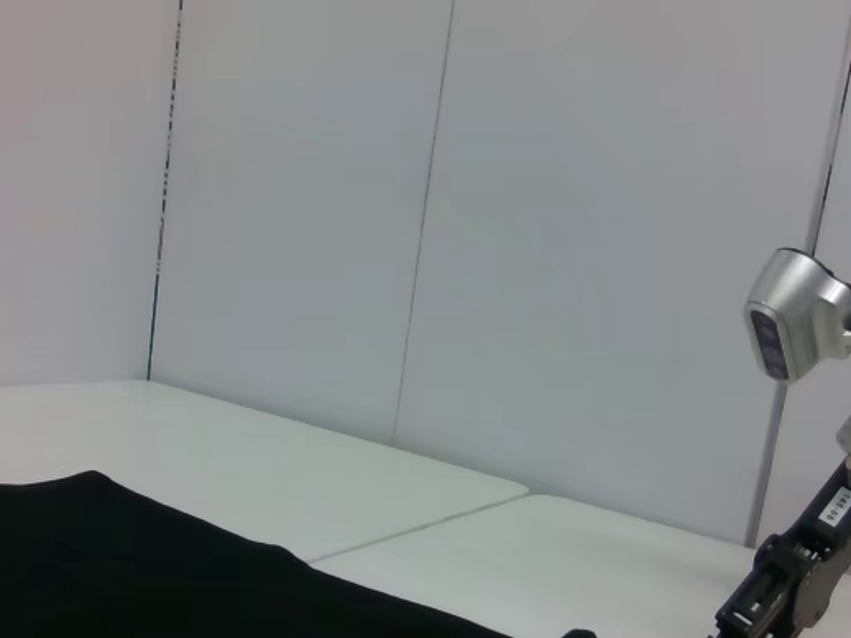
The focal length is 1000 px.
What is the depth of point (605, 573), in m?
0.760
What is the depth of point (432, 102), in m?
1.056
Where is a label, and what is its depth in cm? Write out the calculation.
Location: (843, 500)
Opposite edges: (826, 523), (850, 490)
Size in pixels = sqrt((850 - 826)**2 + (523 - 490)**2) = 41 px
Physical size ~ 2.4 cm
Depth = focal length * physical size / size in pixels = 1000 * 2.4 / 41 = 58.5 cm
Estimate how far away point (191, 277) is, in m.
1.258
